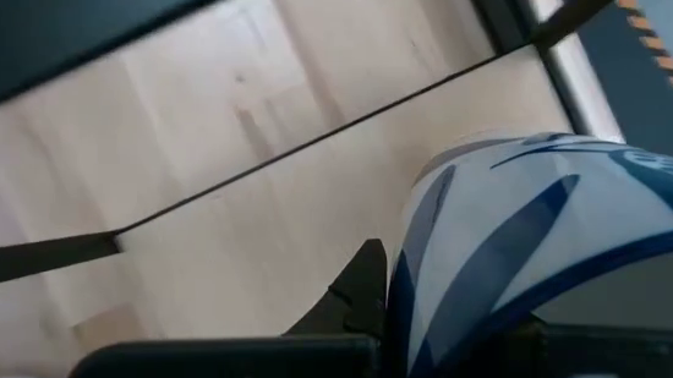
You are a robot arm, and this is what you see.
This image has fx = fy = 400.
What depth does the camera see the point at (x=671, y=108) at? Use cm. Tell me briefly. Close to 20.2 cm.
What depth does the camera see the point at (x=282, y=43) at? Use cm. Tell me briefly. Close to 21.7 cm.
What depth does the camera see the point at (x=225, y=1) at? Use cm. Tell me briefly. Close to 21.9 cm.
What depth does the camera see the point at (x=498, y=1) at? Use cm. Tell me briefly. Close to 20.3 cm.
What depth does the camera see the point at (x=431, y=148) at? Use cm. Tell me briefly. Close to 16.8 cm.
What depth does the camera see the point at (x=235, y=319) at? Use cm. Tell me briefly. Close to 17.4 cm.
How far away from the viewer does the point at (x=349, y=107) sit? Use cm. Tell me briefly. Close to 21.5 cm.
